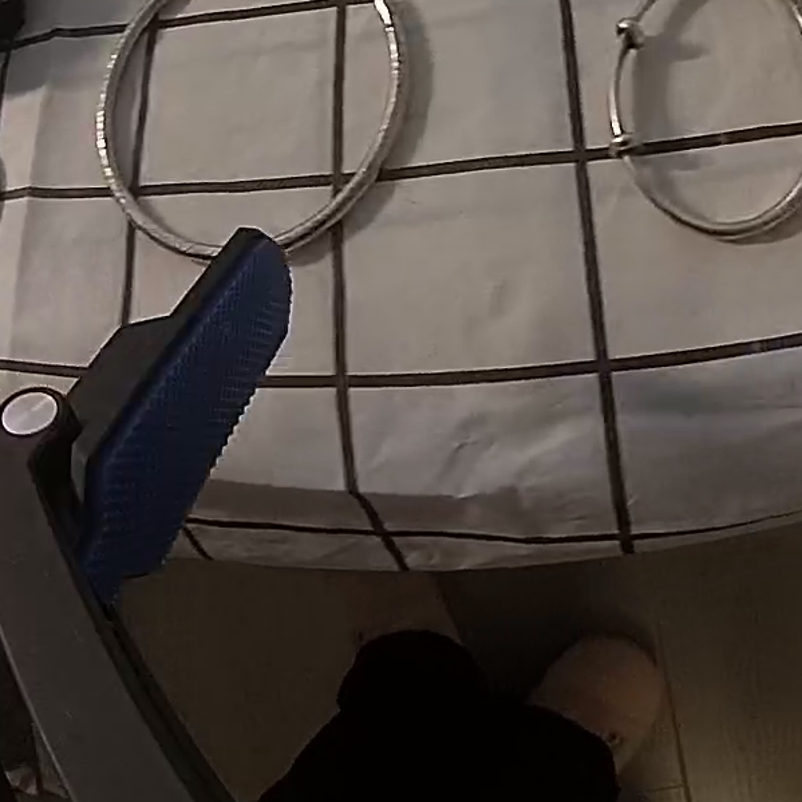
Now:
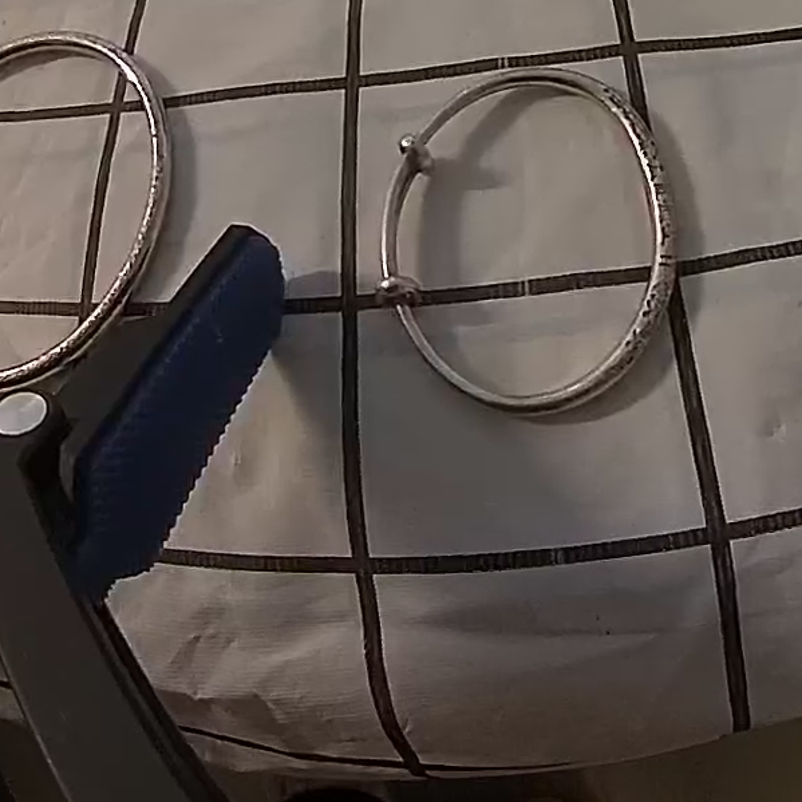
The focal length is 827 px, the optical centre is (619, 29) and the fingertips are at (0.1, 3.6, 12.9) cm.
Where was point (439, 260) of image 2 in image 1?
[655, 119]
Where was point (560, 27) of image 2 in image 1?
out of view
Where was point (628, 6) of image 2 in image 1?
out of view
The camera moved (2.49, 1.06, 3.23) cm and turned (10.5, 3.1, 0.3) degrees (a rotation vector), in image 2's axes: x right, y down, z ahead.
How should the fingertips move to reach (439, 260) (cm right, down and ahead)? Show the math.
Match in image 1: (655, 119)
Lens distortion: small
With the camera's turn undone = (655, 119) rotated by (-10.5, -3.1, -0.3) degrees = (612, 277)
Parallax in x = 612 − 439 = 173 px
Pixels from centre = 612 − 619 = -7 px
Depth = (focal length × move right − pixels from centre × move ahead) / parallax = (827 × 2.49 − (-7) × 3.23) / 173 = (2059.23 − (-22.61)) / 173 = 2081.84 / 173 = 12.0 cm
Right of the camera ≈ -2.7 cm
Down from the camera ≈ 3.5 cm
From the fingertips = (right, down, depth) − fingertips = (-2.7, 3.5, 12.0) − (0.1, 3.6, 12.9) = (-2.8, -0.1, -0.9) cm
Between the fingers? maybe
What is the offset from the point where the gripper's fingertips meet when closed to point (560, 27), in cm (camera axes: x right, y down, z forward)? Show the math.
Match in image 1: out of view, so can't triangulate
Depth by eye ≈ 14.1 cm
Right of the camera = (x − centre x) × depth / focal length = (560 − 619) × 14.1 / 827 = -1.0 cm
Down from the camera = (y − centre y) × depth / focal length = (27 − 29) × 14.1 / 827 = 0.0 cm
From the fingertips = (right, down, depth) − fingertips = (-1.0, 0.0, 14.1) − (0.1, 3.6, 12.9) = (-1.1, -3.6, 1.2) cm
Between the fingers? no
